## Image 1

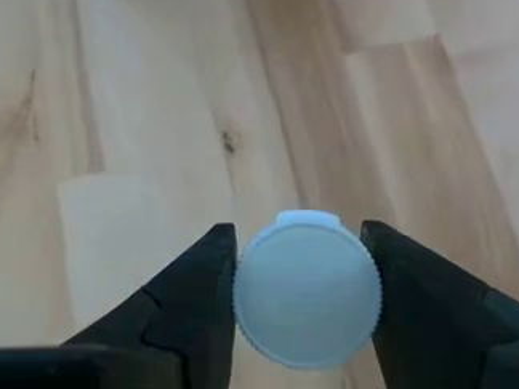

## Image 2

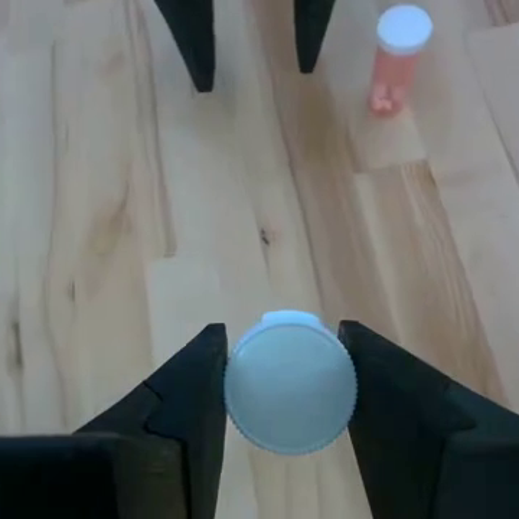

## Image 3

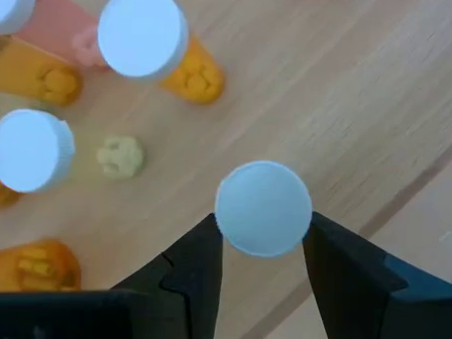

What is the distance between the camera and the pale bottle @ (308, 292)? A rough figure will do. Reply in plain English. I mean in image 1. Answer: 4 inches.
